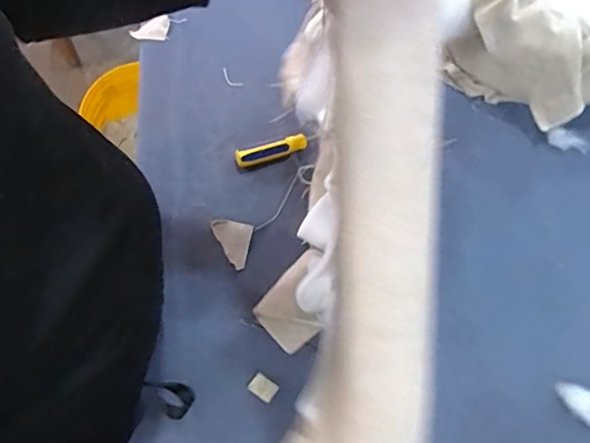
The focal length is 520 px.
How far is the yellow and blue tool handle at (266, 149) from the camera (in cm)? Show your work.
Edge pixels: (235, 162), (307, 142)
Physical size ≈ 11.8 cm
Apparent size = √((307 − 235)² + (162 − 142)²) = 75 px
Depth = focal length × physical size ÷ apparent size = 520 × 11.8 ÷ 75 = 81.8 cm
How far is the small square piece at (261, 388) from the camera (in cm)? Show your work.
Edge pixels: (250, 379), (274, 396)
Physical size ≈ 4.0 cm
Apparent size = √((274 − 250)² + (396 − 379)²) = 29 px
Depth = focal length × physical size ÷ apparent size = 520 × 4.0 ÷ 29 = 71.7 cm
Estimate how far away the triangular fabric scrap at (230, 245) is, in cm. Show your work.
Edge pixels: (236, 221), (236, 271)
Physical size ≈ 7.5 cm
Apparent size = 271 − 221 = 50 px
Depth = focal length × physical size ÷ apparent size = 520 × 7.5 ÷ 50 = 78.0 cm
